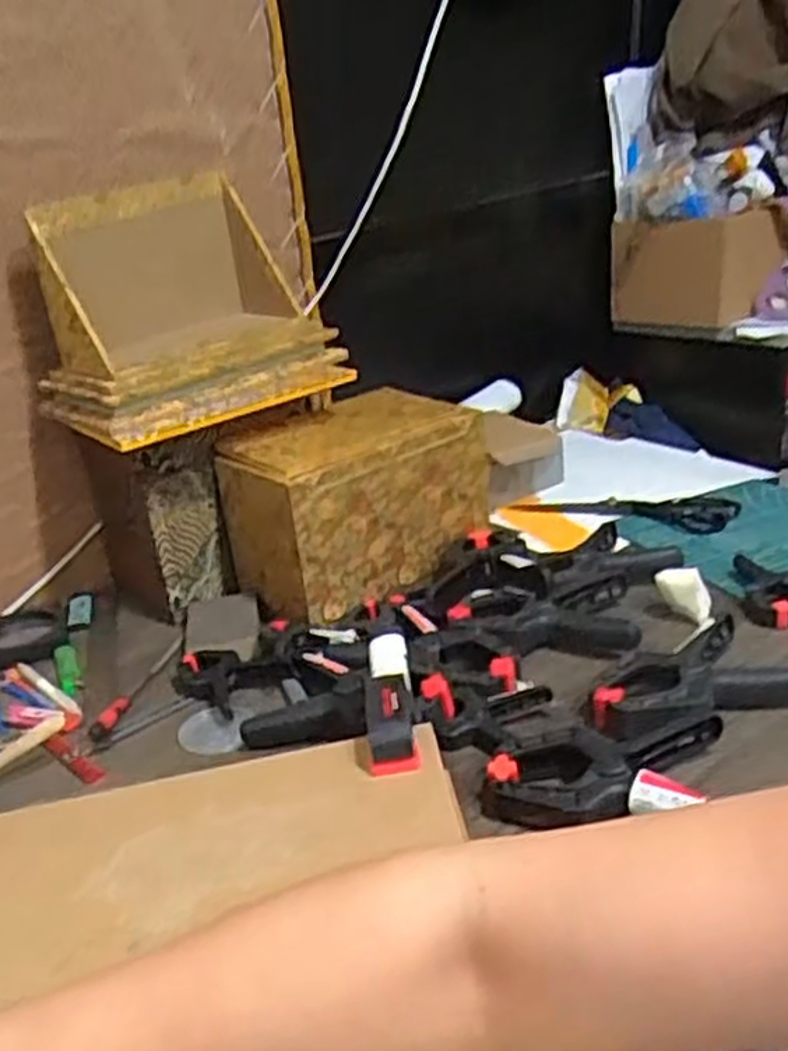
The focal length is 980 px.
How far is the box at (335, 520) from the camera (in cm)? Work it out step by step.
Endpoints: (219, 501), (489, 501)
Actual size ≈ 26.9 cm
Apparent size = 489 − 219 = 270 px
Distance = focal length × actual size / apparent size = 980 × 26.9 / 270 = 97.6 cm
